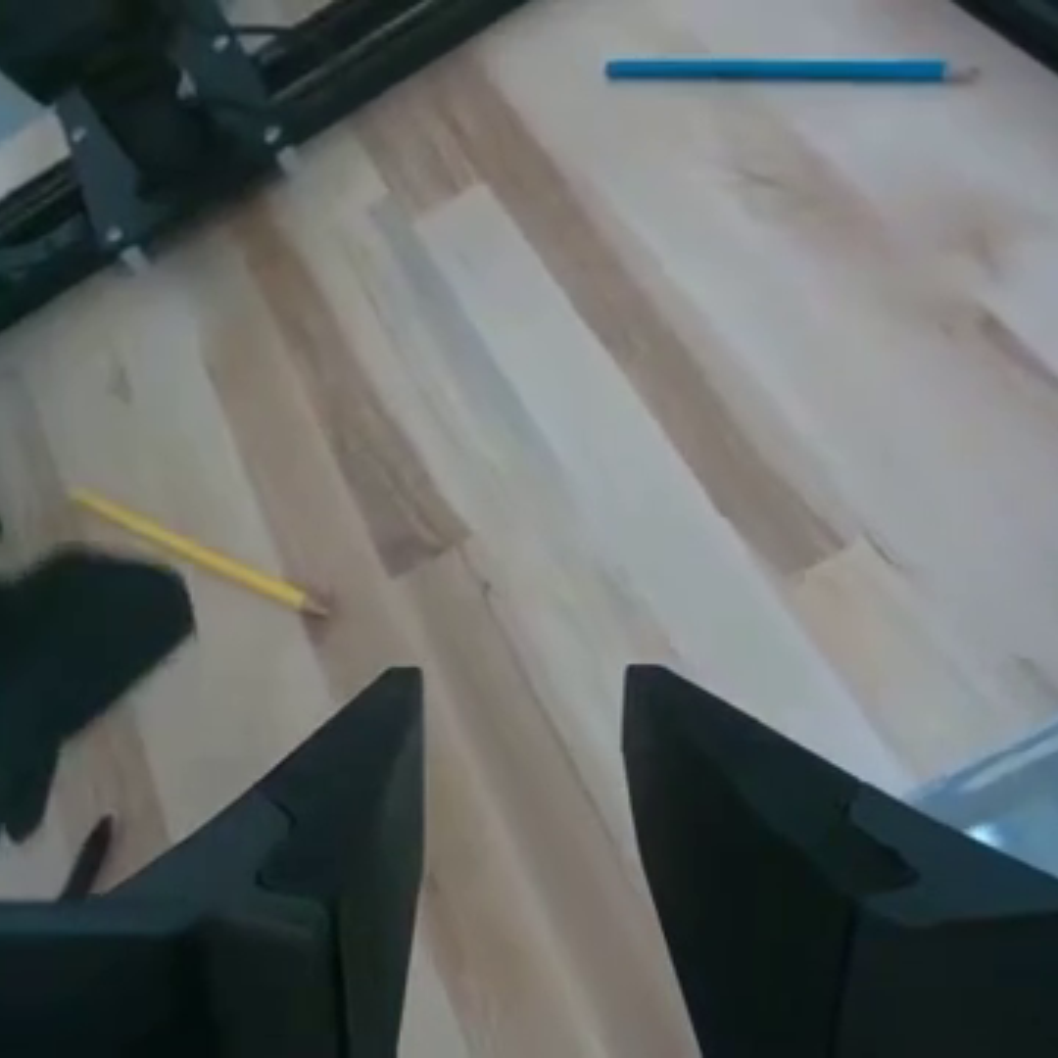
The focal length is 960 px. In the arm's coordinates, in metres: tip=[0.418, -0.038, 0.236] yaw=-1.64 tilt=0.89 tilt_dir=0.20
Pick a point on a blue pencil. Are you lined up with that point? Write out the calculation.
Blue pencil: at (883, 72)
Spot straight below the gripper: (701, 918)
Offset right in the picture ≈ 0.130 m
Offset up in the picture ≈ 0.357 m
Picture right, in the arm's axes = (cos(yaw), sin(yaw)) = (cos(-1.64), sin(-1.64)) = (-0.069, -0.998)
Picture up, in the arm's axes = (-sin(yaw), cos(yaw)) = (0.998, -0.069)
Move = offset right × picture right + offset up × picture up = 0.130 × (-0.069, -0.998) + 0.357 × (0.998, -0.069) = (0.347, -0.154) m
New position = tip + move = (0.418, -0.038) + (0.347, -0.154) = (0.765, -0.192) m
Length of the move = √(0.347² + (-0.154)²) = 0.380 m
Lined up (within 0.02 m)? 0.380 ≥ 0.02, so no
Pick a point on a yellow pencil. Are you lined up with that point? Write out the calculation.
Yellow pencil: at (139, 524)
Spot straight below the gripper: (701, 918)
Offset right in the picture ≈ -0.246 m
Offset up in the picture ≈ 0.189 m
Picture right, in the arm's axes = (cos(yaw), sin(yaw)) = (cos(-1.64), sin(-1.64)) = (-0.069, -0.998)
Picture up, in the arm's axes = (-sin(yaw), cos(yaw)) = (0.998, -0.069)
Move = offset right × picture right + offset up × picture up = -0.246 × (-0.069, -0.998) + 0.189 × (0.998, -0.069) = (0.206, 0.232) m
New position = tip + move = (0.418, -0.038) + (0.206, 0.232) = (0.624, 0.194) m
Length of the move = √(0.206² + 0.232²) = 0.310 m
Lined up (within 0.02 m)? 0.310 ≥ 0.02, so no
